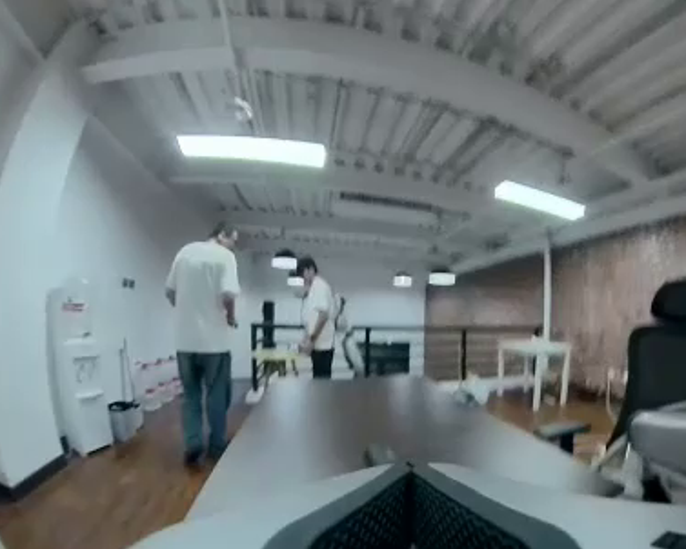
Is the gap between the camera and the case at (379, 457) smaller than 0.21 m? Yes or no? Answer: no
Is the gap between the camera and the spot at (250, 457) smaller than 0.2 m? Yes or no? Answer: no
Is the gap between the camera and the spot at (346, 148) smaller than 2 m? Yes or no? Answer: no
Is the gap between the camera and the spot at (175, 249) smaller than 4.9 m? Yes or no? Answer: yes
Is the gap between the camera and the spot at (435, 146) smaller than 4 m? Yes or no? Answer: yes
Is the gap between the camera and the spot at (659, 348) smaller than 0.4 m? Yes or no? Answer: no
